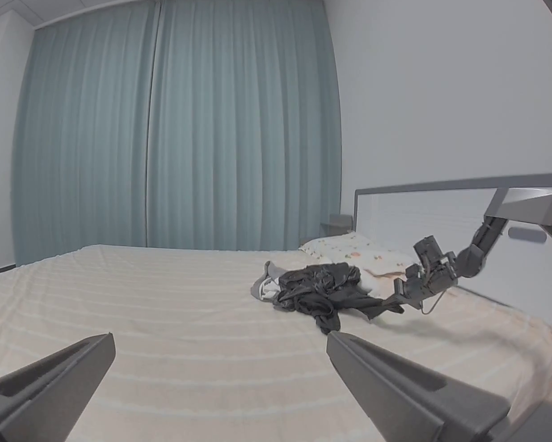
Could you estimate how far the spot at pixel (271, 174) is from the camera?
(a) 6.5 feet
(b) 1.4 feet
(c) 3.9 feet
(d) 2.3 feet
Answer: (a)
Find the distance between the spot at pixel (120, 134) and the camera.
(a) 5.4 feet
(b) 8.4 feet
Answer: (a)
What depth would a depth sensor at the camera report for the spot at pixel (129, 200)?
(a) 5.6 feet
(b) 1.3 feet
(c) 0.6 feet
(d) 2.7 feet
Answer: (a)
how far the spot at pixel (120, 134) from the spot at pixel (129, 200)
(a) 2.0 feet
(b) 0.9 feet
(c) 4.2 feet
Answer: (a)
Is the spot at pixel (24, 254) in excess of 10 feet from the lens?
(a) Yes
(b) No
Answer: (b)
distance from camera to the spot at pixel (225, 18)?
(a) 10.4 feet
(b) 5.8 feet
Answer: (b)
